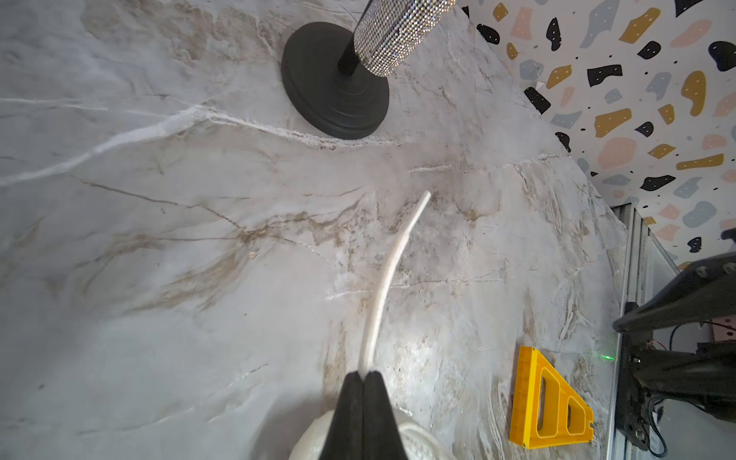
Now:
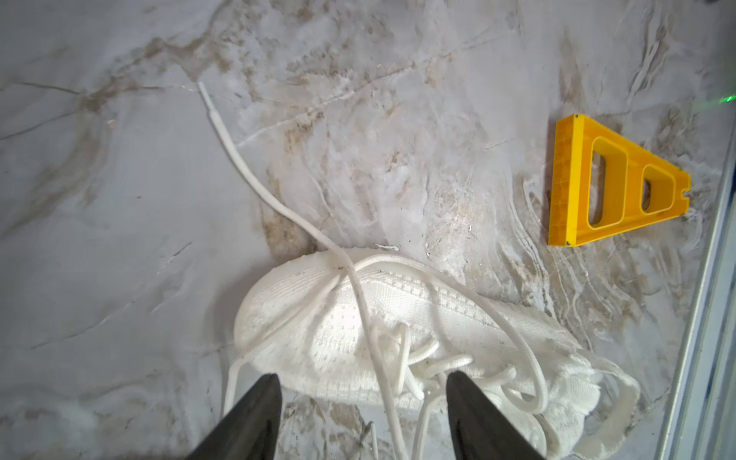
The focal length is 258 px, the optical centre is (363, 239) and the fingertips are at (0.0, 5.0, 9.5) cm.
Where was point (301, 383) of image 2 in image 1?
out of view
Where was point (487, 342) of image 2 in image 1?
out of view
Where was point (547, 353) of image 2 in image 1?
out of view
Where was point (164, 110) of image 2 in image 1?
[290, 257]
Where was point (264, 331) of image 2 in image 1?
out of view
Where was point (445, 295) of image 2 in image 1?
out of view
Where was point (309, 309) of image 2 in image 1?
out of view
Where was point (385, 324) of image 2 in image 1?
out of view
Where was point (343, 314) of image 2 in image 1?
out of view
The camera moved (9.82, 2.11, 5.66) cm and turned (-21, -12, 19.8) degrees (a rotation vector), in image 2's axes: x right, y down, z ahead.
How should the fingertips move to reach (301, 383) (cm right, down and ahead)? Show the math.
Same point in image 1: out of view, so can't triangulate
Depth by eye ≈ 14.2 cm
Right of the camera ≈ -3.4 cm
Down from the camera ≈ 7.4 cm
From the fingertips = (right, down, depth) - fingertips = (-3.4, 7.4, 14.2) - (0.0, 5.0, 9.5) = (-3.4, 2.4, 4.7) cm
Would the fingertips close on that exact spot? no
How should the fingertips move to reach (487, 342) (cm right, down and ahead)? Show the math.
Same point in image 1: out of view, so can't triangulate
Depth by eye ≈ 15.6 cm
Right of the camera ≈ 7.5 cm
Down from the camera ≈ 5.9 cm
From the fingertips = (right, down, depth) - fingertips = (7.5, 5.9, 15.6) - (0.0, 5.0, 9.5) = (7.5, 0.9, 6.1) cm
Would the fingertips close on that exact spot? no
